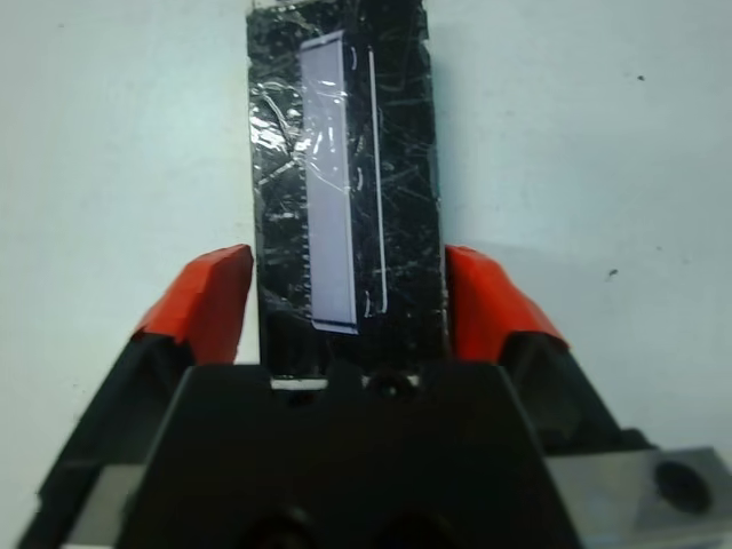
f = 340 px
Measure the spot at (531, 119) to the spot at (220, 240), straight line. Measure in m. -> The distance is about 0.127m.
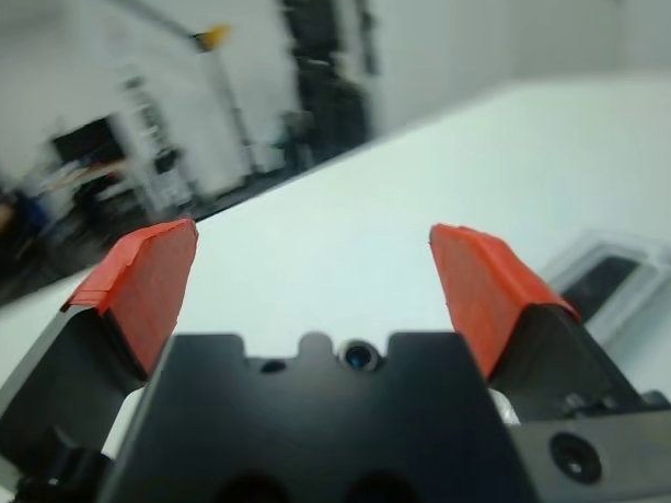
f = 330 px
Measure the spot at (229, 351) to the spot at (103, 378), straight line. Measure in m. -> The distance is about 0.043m.
